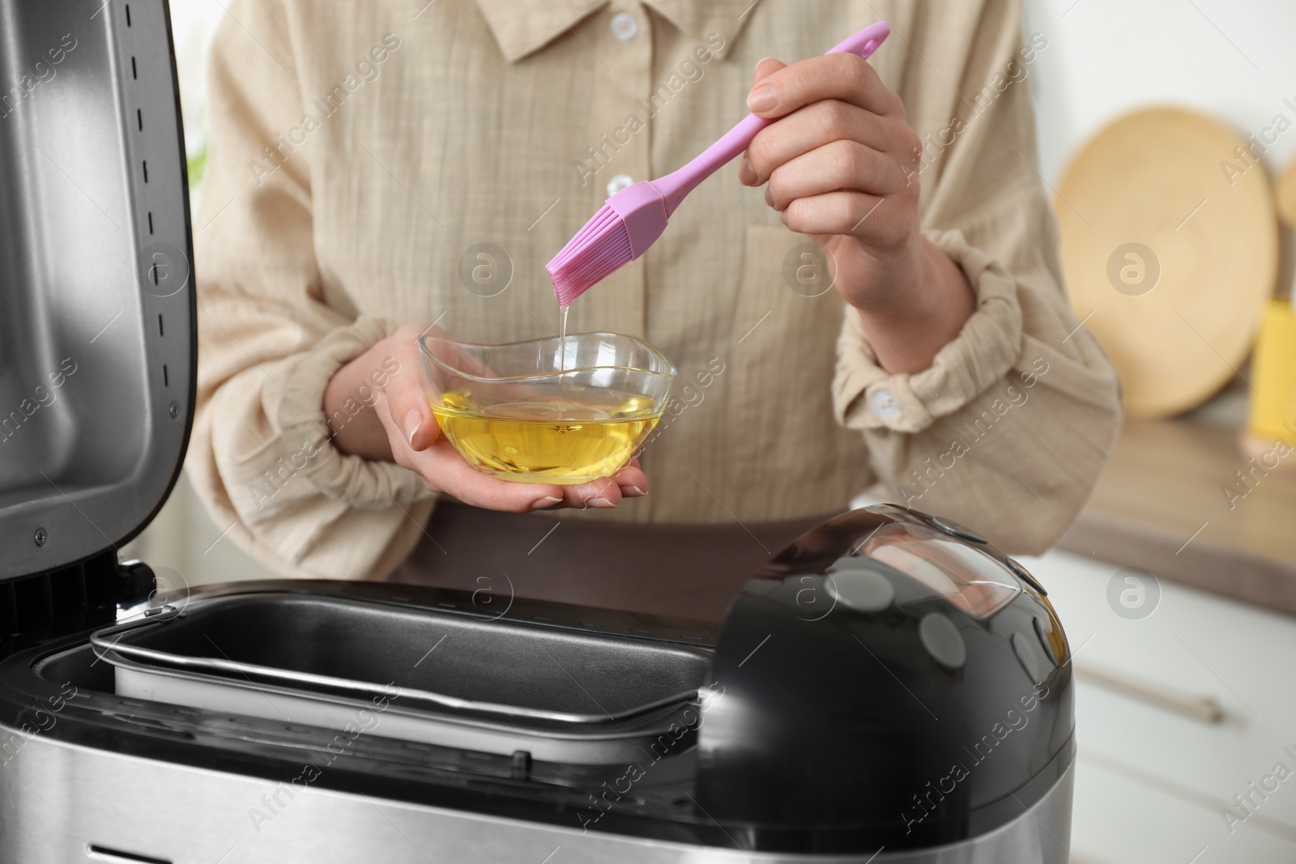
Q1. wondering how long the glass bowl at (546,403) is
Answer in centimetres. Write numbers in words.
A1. ten centimetres

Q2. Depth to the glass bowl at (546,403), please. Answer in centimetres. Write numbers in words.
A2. sixty-five centimetres

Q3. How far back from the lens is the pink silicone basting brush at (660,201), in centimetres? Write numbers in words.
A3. sixty-four centimetres

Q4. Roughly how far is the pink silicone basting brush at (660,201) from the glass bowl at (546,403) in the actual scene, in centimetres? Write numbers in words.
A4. ten centimetres

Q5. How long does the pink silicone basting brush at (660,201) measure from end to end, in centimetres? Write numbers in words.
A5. eighteen centimetres

